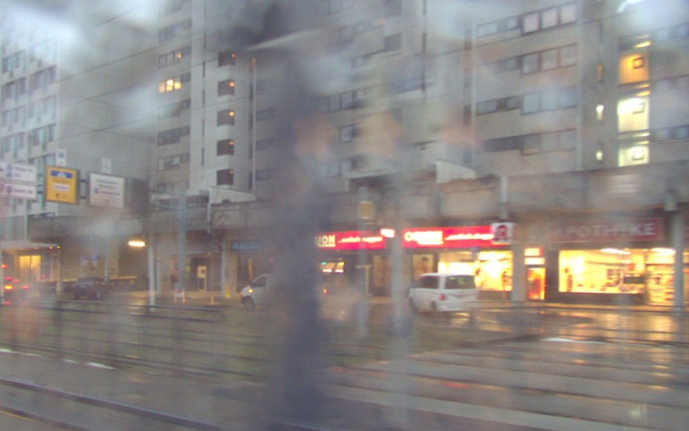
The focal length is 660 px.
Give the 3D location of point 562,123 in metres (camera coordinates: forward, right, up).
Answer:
(46.65, 14.38, 5.87)

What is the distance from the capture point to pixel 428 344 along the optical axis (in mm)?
14771

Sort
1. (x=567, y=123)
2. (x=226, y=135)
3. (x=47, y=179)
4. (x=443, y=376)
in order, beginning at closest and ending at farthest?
(x=443, y=376)
(x=47, y=179)
(x=567, y=123)
(x=226, y=135)

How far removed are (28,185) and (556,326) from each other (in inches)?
1061

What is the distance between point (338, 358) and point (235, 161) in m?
51.2

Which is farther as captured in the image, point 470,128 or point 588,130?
point 470,128

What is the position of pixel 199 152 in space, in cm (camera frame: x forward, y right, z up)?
(6299, -1412, 591)

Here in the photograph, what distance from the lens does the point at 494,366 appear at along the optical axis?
11002mm

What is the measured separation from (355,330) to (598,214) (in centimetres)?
2534

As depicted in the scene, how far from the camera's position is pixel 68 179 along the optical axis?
114 feet

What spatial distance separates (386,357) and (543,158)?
37780 millimetres

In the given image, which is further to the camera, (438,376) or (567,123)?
(567,123)

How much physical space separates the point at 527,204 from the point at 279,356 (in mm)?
24513

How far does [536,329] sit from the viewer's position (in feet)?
56.6

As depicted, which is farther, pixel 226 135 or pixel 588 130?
pixel 226 135

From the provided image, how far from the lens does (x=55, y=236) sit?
1314 inches

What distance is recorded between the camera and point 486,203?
1388 inches

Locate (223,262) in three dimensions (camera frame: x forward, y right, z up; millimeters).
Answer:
(47658, -8900, -3336)

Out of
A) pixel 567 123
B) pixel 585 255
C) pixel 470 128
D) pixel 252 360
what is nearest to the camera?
pixel 252 360

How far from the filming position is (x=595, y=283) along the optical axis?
39473mm

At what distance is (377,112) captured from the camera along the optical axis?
21.0 ft

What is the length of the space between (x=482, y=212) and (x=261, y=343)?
23150mm

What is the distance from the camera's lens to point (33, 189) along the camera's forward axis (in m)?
32.9
